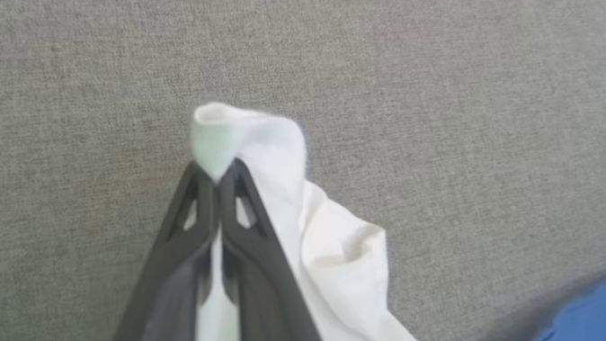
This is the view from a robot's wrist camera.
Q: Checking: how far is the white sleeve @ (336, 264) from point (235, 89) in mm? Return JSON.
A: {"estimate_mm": 72}
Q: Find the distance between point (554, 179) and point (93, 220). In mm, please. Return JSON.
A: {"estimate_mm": 205}
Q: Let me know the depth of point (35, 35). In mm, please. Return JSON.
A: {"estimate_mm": 125}
